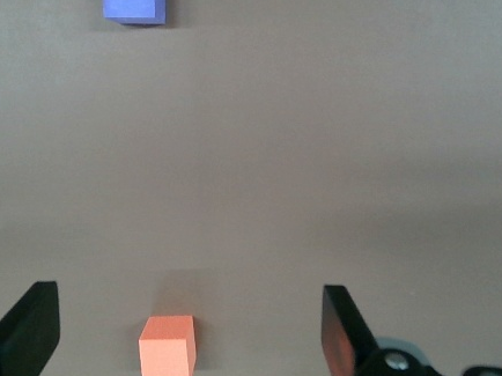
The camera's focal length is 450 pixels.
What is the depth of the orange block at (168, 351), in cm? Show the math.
True size ≈ 7.3 cm
Edge pixels: (139, 351), (196, 351)
Size in pixels = 196 − 139 = 57 px
Distance = focal length × true size ÷ size in pixels = 450 × 7.3 ÷ 57 = 57.6 cm
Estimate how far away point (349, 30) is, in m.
0.546
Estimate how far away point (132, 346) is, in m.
0.616
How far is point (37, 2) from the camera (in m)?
0.564
